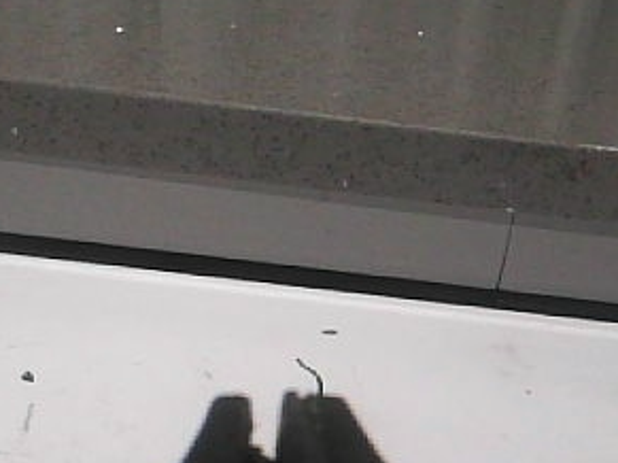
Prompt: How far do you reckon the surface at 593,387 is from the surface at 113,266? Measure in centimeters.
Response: 25.0

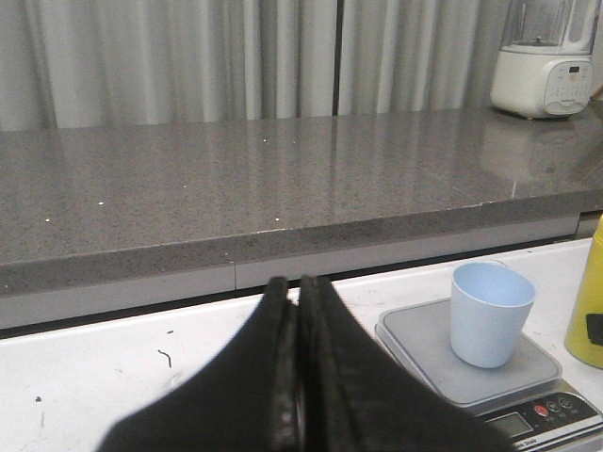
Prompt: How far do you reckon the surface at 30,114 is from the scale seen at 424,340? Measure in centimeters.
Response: 99.4

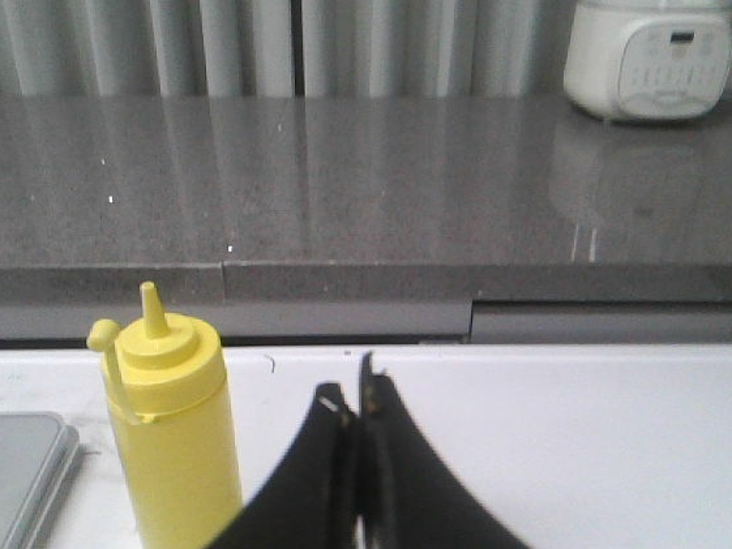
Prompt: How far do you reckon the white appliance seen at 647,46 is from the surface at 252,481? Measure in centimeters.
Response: 76.2

